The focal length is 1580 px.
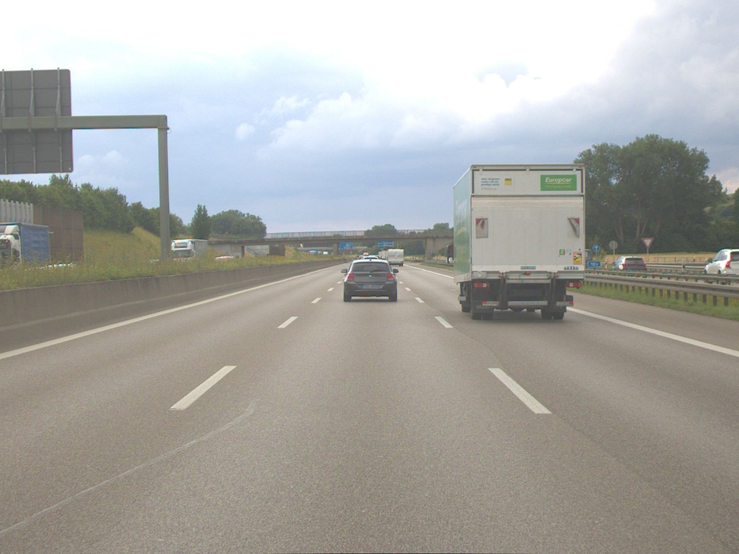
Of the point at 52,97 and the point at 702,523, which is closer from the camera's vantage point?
the point at 702,523

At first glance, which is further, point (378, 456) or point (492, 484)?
point (378, 456)

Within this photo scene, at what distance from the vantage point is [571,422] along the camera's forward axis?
14.2 m

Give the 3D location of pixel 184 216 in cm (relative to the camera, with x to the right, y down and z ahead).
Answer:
(-765, -247, 6550)

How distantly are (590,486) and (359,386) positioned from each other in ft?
25.4

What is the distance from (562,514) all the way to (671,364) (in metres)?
12.5

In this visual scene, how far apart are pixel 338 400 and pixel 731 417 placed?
4.02 meters

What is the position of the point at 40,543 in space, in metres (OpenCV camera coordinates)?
(-1.72, 1.38, 8.28)

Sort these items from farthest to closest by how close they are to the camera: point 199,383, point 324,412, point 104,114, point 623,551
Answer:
point 104,114 > point 199,383 > point 324,412 > point 623,551

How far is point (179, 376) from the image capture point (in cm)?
1926

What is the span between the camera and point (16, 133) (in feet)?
217

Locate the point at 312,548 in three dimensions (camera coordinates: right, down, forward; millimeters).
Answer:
(-292, 1383, 8113)

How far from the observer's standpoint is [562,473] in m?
10.9

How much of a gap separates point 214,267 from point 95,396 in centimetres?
4380

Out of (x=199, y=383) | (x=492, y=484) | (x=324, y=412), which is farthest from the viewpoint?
(x=199, y=383)

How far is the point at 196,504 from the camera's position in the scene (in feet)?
31.2

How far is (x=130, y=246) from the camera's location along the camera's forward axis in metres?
51.8

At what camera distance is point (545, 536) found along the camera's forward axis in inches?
332

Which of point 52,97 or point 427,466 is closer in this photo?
point 427,466

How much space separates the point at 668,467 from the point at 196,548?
4.37 m

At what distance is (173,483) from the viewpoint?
10.4 meters

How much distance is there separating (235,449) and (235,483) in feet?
5.85

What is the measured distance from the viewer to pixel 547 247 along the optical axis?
33648 mm
